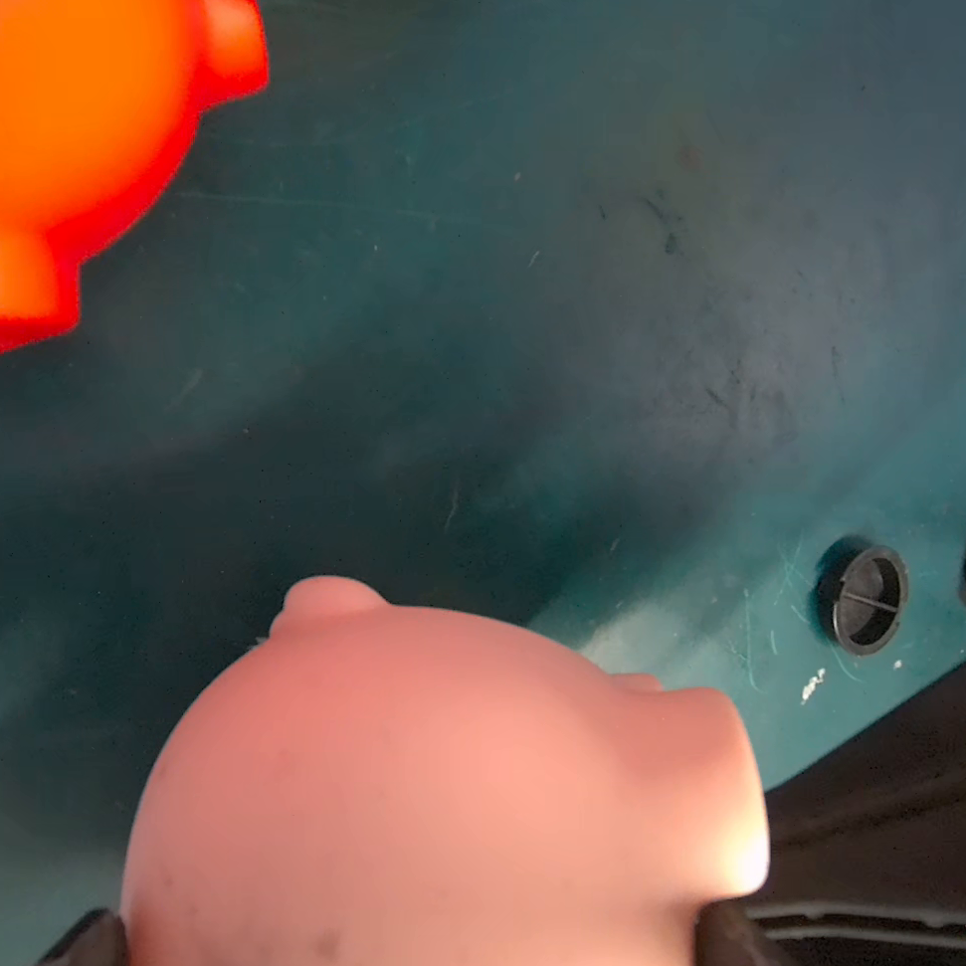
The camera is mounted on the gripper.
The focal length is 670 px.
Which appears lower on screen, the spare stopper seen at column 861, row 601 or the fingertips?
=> the fingertips
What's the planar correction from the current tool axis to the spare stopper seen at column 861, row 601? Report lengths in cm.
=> 14.8 to the right, 3.7 down
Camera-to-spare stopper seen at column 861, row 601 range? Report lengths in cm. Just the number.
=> 21.9
